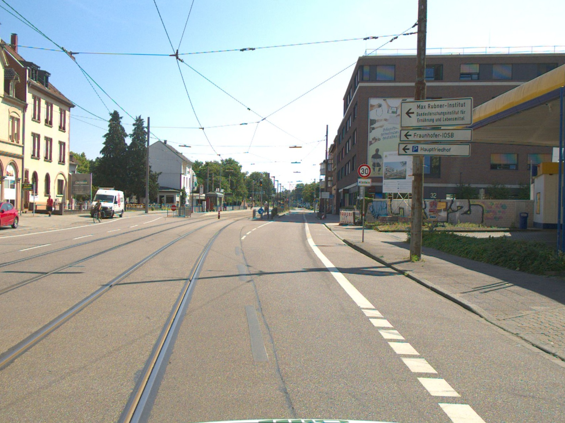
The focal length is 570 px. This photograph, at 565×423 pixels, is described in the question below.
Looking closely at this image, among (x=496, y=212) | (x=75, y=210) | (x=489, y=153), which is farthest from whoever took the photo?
(x=489, y=153)

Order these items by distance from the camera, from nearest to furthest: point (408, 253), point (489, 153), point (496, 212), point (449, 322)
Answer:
point (449, 322)
point (408, 253)
point (496, 212)
point (489, 153)

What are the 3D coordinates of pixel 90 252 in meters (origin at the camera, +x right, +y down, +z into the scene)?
(-5.73, 1.16, 16.89)

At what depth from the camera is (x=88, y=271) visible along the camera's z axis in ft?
40.3

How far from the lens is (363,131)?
63493 mm

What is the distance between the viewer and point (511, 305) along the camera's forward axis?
963 cm

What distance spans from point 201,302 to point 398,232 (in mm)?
27118

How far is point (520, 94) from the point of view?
20306 mm

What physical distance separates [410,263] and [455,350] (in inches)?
369

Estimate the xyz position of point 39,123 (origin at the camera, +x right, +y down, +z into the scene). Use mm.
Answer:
(-23148, -7974, 53964)

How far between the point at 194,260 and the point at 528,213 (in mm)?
23051

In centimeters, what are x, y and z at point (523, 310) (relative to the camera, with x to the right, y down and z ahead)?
(386, 150, 921)

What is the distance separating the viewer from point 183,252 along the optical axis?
17444mm

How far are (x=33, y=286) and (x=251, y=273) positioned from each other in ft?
15.1

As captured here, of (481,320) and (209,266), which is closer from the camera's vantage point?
(481,320)

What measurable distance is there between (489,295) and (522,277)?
8.16ft

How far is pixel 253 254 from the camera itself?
17.6 m

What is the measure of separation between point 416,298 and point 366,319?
2.54m

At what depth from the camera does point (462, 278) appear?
1266 centimetres

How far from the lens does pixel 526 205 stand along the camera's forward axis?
36.3 meters

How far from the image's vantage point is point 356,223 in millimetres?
47108

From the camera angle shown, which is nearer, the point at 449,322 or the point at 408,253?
the point at 449,322

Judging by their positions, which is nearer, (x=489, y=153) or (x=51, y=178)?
(x=51, y=178)
